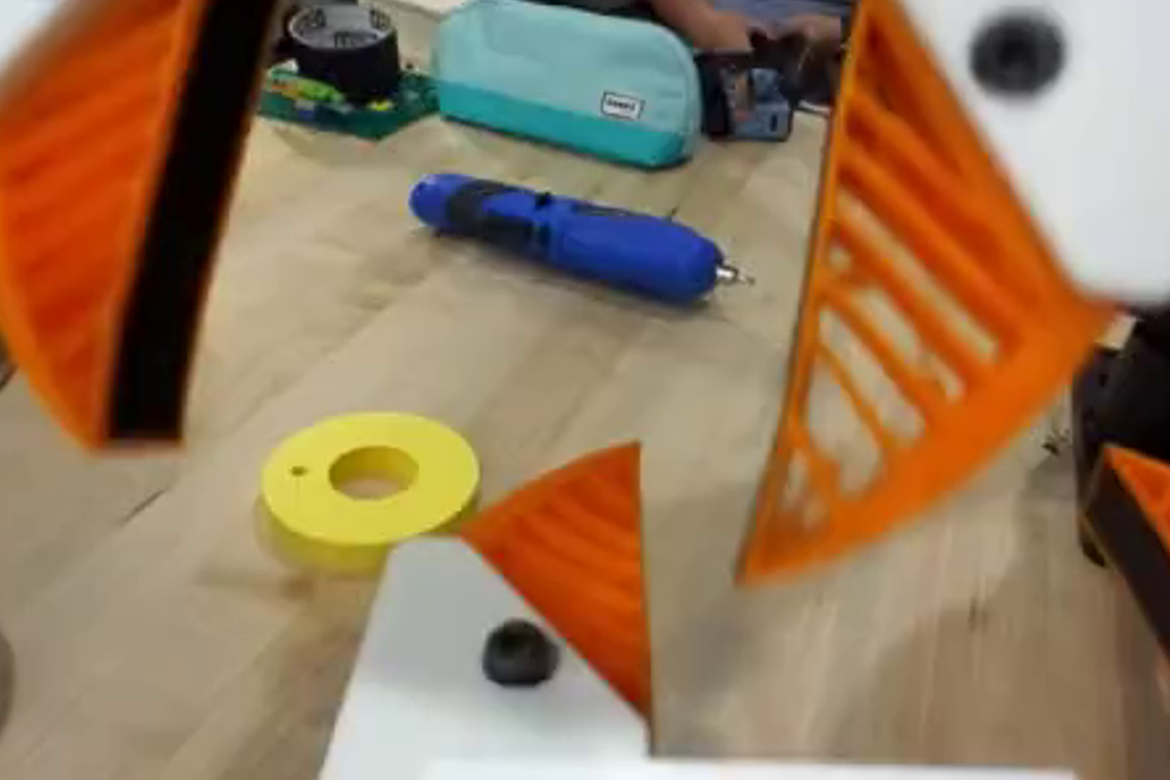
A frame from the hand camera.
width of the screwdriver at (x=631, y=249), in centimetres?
Approx. 4.4 centimetres
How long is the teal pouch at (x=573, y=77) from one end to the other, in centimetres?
Approx. 22.9 centimetres
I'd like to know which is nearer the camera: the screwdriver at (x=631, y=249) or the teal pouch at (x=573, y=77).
The screwdriver
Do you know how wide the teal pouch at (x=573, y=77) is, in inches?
Approx. 4.1 inches
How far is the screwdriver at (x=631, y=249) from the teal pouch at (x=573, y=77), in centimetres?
Approx. 25.9 centimetres
